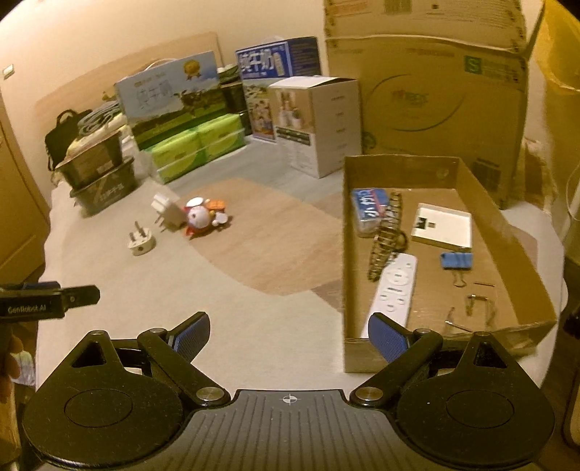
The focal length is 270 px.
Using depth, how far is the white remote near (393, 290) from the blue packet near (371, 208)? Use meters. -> 0.131
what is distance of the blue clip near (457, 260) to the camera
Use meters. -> 0.289
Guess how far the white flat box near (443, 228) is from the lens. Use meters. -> 0.348
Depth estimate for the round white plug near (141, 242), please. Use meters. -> 0.411
